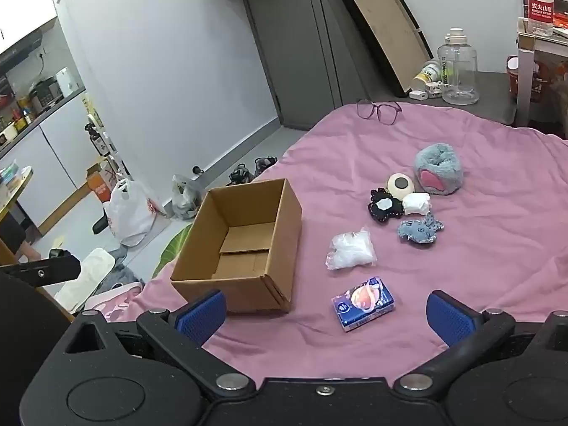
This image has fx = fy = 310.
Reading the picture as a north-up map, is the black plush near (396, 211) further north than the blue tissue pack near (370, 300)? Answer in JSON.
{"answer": "yes"}
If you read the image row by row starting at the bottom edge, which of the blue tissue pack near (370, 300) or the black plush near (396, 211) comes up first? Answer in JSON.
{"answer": "the blue tissue pack"}
